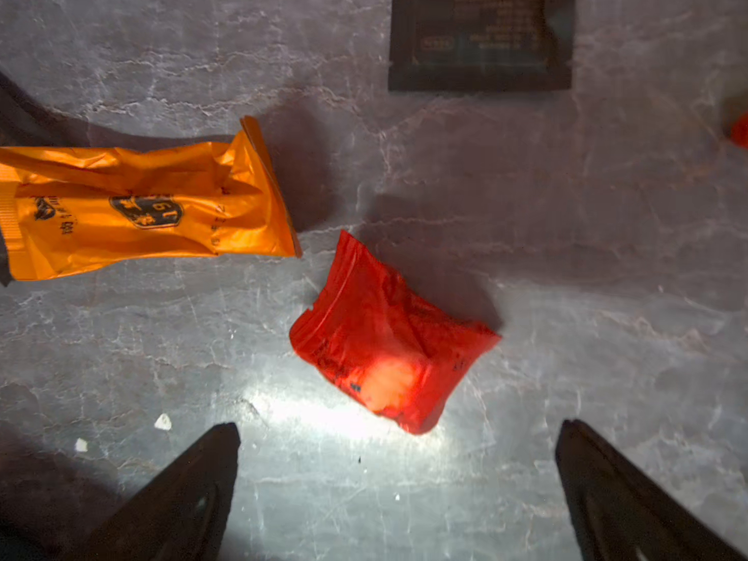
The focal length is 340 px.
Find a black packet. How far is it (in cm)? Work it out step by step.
Position in the image: (482, 6)
Edge pixels: (392, 21), (574, 21)
Size in the image = 574 - 392 = 182 px
True size ≈ 8.1 cm
Depth = focal length · true size / size in the image = 340 · 8.1 / 182 = 15.1 cm
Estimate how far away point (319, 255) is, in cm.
17.0
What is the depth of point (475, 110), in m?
0.160
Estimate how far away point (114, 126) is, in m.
0.172
